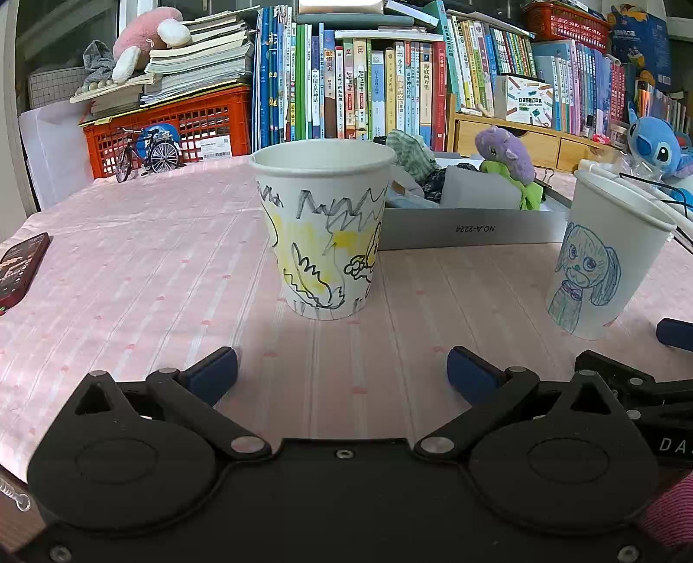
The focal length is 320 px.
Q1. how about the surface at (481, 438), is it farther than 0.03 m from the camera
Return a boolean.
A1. true

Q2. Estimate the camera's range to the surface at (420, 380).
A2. around 0.147 m

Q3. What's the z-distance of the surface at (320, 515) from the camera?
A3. around 0.042 m

